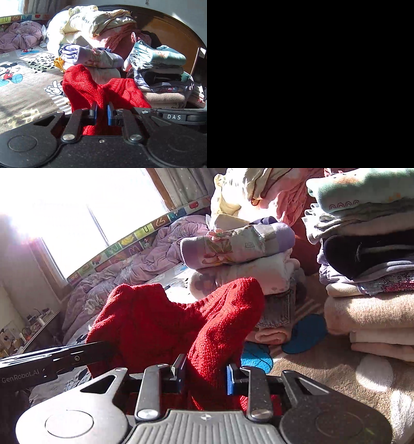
ok so the surface at (27, 81) and the crumpled purple quilt at (10, 40), which one is further away from the camera in this shot
=> The crumpled purple quilt at (10, 40)
So which is further, the wooden headboard at (178, 30) or the Mickey Mouse bed cover at (10, 77)?
=> The wooden headboard
Work out which of the surface at (165, 62) and the surface at (120, 7) is closer to the camera.
=> The surface at (165, 62)
What's the depth to the surface at (30, 85)? A rough figure will do.
=> 485 millimeters
Distance from the Mickey Mouse bed cover at (10, 77) to the crumpled purple quilt at (10, 40)? A rough figure will do.
=> 755 millimeters
